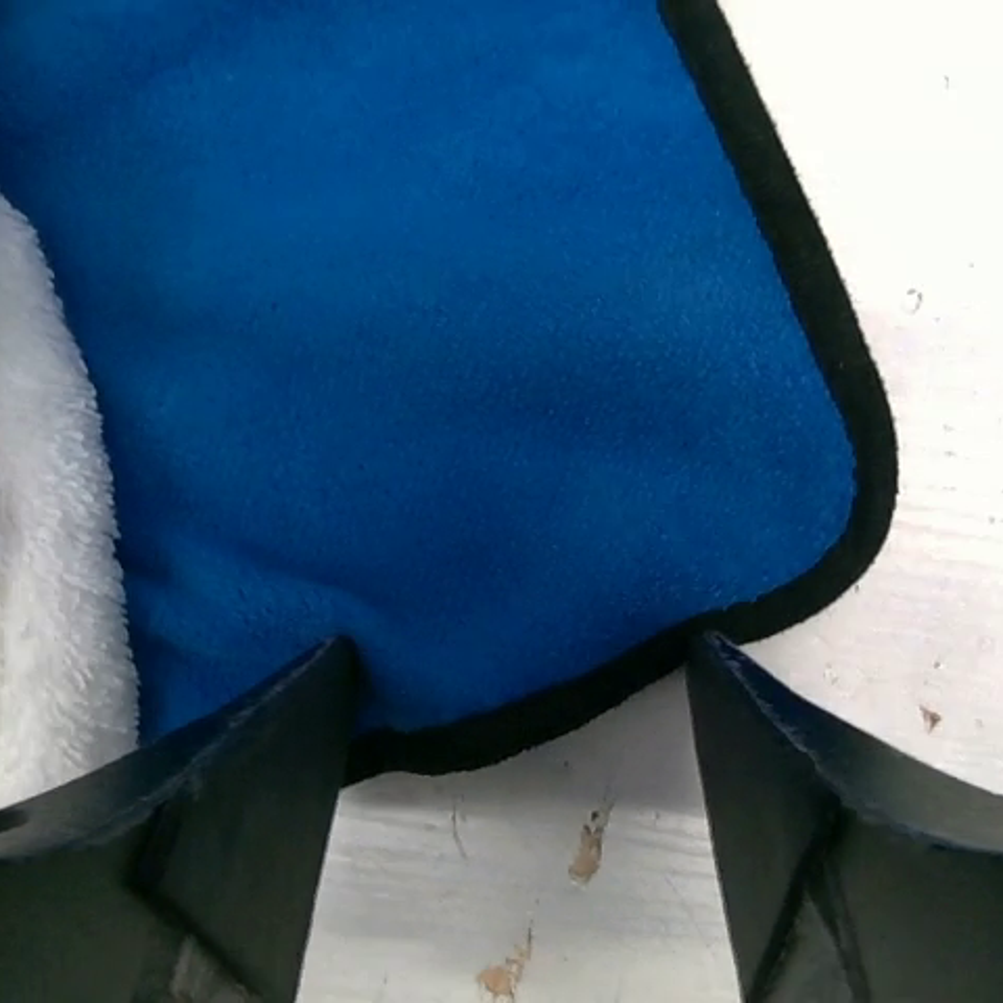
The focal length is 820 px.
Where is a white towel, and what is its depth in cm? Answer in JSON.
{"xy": [9, 673], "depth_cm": 13.5}
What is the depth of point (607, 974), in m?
0.155
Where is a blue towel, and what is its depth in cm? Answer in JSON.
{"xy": [460, 375], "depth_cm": 14.3}
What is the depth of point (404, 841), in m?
0.154
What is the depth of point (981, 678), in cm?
14.7
